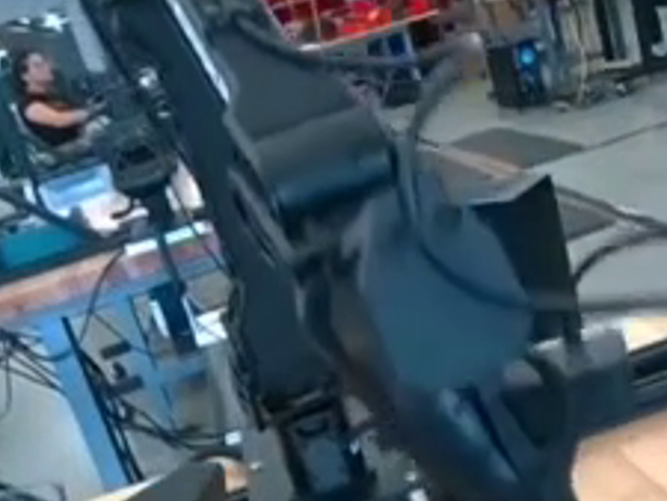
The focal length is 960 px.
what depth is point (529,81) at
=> ~584.0 cm
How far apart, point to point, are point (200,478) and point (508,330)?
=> ~27.3 cm
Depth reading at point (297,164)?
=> ~39.9 cm
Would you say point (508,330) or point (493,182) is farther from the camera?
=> point (493,182)
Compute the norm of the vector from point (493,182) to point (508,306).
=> ~253.0 cm
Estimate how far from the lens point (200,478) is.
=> ~9.9 cm
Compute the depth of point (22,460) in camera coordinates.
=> ~309.8 cm
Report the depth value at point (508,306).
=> ~35.9 cm
